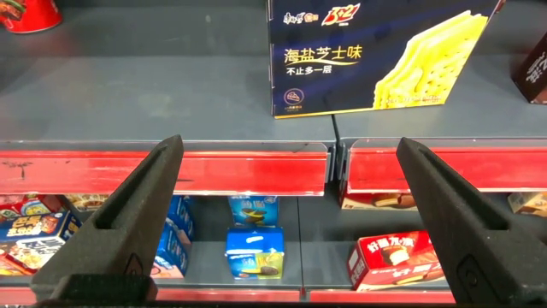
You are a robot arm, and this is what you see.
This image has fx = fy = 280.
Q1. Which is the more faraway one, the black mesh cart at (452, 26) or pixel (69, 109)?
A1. Black mesh cart not visible

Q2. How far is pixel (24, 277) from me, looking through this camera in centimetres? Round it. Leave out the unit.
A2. 55

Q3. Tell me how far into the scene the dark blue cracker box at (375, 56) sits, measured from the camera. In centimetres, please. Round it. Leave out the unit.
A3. 22

